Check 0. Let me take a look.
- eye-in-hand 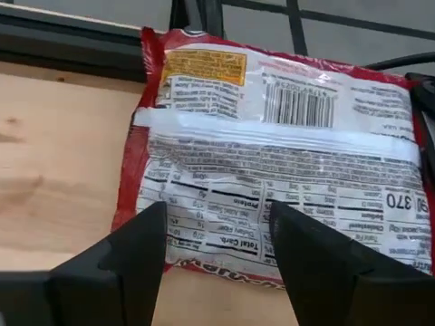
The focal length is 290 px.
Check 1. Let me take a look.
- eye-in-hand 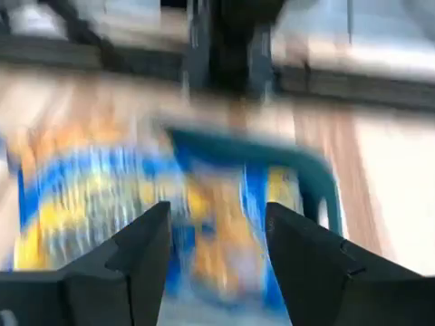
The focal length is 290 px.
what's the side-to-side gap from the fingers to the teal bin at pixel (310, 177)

Estimate: 8.9 centimeters to the right.

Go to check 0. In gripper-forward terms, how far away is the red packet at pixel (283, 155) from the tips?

0.8 centimeters forward.

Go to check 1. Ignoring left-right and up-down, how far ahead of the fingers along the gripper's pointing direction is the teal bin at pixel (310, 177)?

13.4 centimeters forward.

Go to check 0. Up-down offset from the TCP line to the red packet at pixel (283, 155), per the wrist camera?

Roughly 2.0 centimeters up.

